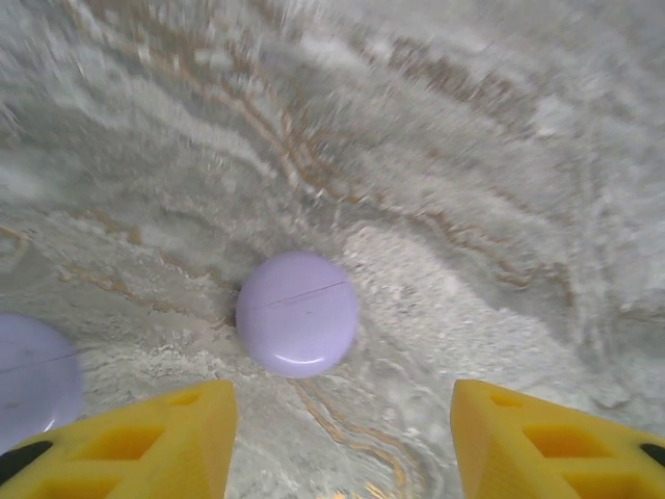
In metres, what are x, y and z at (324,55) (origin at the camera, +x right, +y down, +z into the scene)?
(-0.007, -0.099, 0.208)

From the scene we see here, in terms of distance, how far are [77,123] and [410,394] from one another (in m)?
0.182

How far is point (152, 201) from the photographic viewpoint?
0.158 meters

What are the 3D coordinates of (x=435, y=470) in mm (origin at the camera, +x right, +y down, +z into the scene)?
(47, 105, 193)

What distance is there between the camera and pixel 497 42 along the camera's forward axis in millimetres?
274

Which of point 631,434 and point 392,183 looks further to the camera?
point 392,183

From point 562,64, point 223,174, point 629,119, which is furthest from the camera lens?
point 629,119

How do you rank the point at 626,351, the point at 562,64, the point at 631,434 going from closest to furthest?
the point at 631,434, the point at 626,351, the point at 562,64

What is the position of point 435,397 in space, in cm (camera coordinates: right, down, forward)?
(4.8, 7.3, 20.0)

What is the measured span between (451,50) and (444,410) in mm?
210

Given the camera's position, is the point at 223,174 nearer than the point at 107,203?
No

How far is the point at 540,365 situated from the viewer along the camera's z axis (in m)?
0.237

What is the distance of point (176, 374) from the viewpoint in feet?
0.495

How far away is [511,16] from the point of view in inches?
11.31

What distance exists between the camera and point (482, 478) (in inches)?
2.74

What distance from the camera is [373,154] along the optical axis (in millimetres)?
210

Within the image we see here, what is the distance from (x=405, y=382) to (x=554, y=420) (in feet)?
0.436

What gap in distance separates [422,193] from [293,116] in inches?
3.11

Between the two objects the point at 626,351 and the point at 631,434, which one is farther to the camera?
the point at 626,351

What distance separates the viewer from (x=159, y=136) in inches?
6.44

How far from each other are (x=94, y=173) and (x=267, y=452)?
126 millimetres

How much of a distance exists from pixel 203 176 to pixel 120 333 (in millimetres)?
69

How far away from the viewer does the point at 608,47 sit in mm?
341
